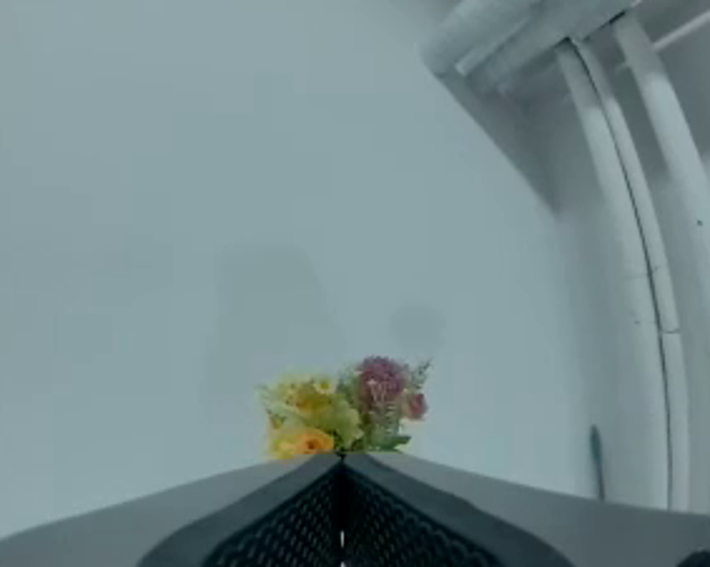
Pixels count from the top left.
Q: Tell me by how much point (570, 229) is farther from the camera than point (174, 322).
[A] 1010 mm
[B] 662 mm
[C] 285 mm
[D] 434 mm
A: [B]
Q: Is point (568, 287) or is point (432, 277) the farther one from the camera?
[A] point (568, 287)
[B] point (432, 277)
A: [A]
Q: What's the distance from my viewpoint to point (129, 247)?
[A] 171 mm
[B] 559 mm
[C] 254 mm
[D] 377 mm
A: [B]
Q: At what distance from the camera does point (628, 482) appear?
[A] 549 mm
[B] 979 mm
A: [B]
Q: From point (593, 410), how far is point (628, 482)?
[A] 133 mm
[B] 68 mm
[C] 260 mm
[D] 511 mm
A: [C]
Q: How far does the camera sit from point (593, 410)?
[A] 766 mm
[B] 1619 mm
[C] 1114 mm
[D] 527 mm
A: [C]
